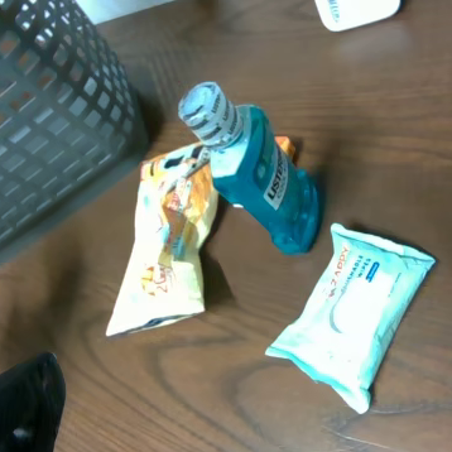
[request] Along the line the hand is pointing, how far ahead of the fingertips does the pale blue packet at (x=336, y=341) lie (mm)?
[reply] 163
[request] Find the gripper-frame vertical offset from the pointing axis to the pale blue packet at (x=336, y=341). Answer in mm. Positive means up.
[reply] -128
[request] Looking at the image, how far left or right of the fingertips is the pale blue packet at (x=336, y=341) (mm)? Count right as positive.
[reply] 58
